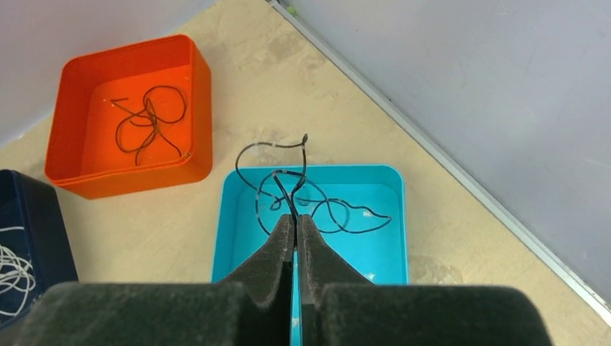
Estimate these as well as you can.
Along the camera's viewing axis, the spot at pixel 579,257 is 14 in out.
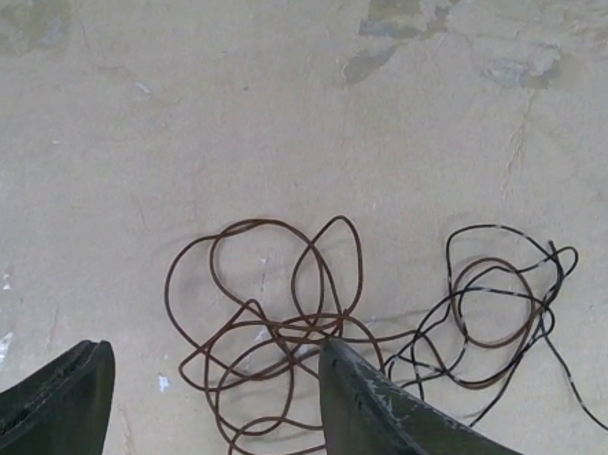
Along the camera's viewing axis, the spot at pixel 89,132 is 12 in out.
